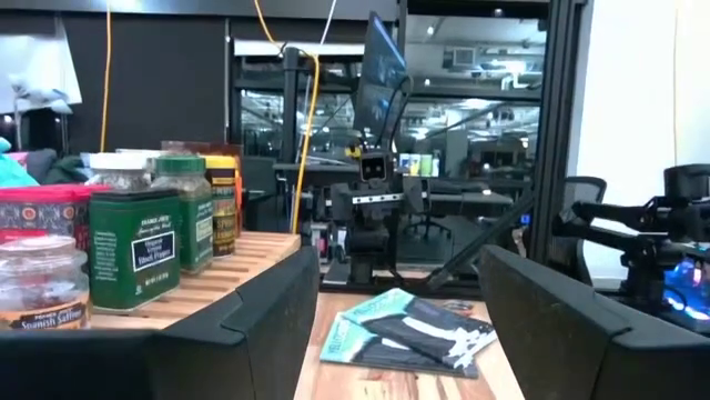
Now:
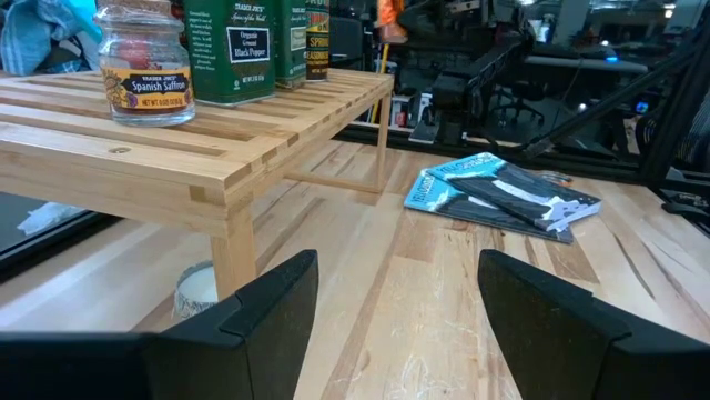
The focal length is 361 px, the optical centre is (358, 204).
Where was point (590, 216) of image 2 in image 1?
[490, 344]
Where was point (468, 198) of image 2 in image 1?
[382, 341]
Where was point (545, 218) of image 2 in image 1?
[451, 354]
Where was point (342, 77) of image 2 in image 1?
[250, 245]
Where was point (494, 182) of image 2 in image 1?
[404, 320]
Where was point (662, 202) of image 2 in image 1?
hidden
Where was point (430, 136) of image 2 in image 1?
[344, 276]
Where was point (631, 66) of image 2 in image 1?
[501, 198]
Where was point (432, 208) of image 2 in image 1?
[347, 358]
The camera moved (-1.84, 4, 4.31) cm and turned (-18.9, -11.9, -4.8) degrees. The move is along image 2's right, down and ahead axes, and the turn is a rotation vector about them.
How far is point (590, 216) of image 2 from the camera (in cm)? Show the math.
Match in image 1: (490, 344)
Lens distortion: small
Without the rotation = (490, 344) rotated by (18.9, 11.9, 4.8) degrees = (561, 239)
Disparity in x = 561 - 590 = -29 px
Pixels from centre = 561 - 358 = 203 px
Depth = (focal length * move right - pixels from centre * move ahead) / disparity = (361 * (-1.84) - 203 * 4.31) / (-29) = (-664.24 - 874.93) / (-29) = -1539.17 / (-29) = 53.1 cm
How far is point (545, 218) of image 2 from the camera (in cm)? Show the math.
Match in image 1: (451, 354)
Lens distortion: small
Without the rotation = (451, 354) rotated by (18.9, 11.9, 4.8) degrees = (517, 243)
Disparity in x = 517 - 545 = -28 px
Pixels from centre = 517 - 358 = 159 px
Depth = (focal length * move right - pixels from centre * move ahead) / disparity = (361 * (-1.84) - 159 * 4.31) / (-28) = (-664.24 - 685.29) / (-28) = -1349.53 / (-28) = 48.2 cm
